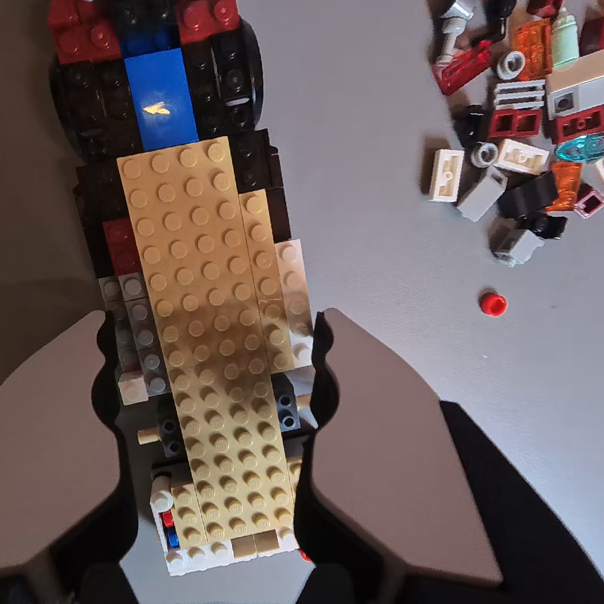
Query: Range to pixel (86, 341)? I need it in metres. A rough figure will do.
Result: ~0.10 m
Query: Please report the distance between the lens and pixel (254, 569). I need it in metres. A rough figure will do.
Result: ~0.17 m
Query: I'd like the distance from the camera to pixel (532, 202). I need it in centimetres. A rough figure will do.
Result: ~17 cm
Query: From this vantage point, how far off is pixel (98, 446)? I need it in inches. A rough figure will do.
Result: ~3 in
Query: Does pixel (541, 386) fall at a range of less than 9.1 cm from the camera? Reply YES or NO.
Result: NO
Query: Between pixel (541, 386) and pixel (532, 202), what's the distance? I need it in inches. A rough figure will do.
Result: ~3 in
